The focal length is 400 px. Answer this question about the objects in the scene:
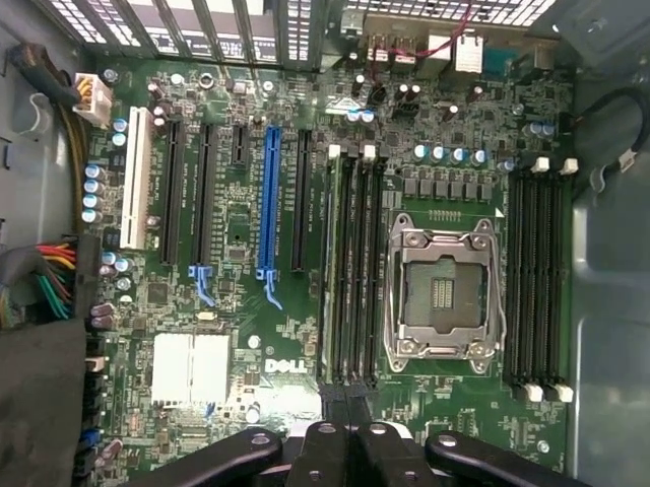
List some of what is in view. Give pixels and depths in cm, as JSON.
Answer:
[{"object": "CPU socket", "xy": [443, 295], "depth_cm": 26.5}]

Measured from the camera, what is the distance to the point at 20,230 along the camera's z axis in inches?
8.12

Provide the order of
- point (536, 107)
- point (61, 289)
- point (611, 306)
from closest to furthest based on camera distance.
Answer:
point (61, 289) < point (611, 306) < point (536, 107)

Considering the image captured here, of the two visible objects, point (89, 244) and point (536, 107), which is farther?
point (536, 107)

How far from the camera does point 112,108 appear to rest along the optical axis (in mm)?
256

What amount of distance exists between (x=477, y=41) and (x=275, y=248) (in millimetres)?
181

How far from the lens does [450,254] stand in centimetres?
26.1

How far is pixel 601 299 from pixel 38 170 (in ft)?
1.128

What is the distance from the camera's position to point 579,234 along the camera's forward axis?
0.900 feet

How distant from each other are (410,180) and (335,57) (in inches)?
3.81

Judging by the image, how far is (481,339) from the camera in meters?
0.264

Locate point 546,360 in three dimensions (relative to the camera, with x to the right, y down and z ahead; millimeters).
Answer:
(151, 77, 269)

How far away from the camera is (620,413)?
0.232 meters

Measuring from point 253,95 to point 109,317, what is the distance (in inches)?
6.65

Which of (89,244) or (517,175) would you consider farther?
(517,175)

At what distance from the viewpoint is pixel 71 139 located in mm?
240

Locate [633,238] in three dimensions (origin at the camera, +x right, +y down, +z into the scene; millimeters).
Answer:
(181, -5, 232)

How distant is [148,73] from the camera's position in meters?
0.259
